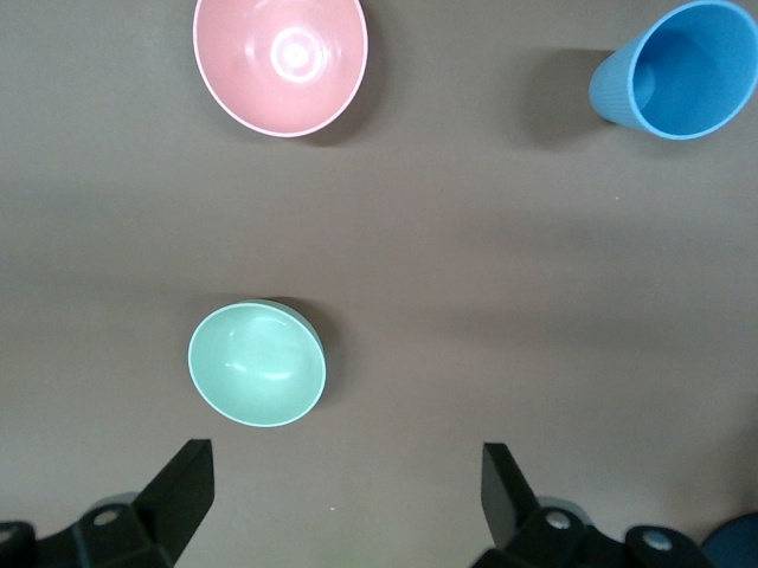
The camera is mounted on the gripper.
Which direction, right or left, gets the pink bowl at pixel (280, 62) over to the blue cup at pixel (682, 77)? right
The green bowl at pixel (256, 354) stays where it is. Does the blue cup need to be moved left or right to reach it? left
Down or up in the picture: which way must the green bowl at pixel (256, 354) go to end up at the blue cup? up
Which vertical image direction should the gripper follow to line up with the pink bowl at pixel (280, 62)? up
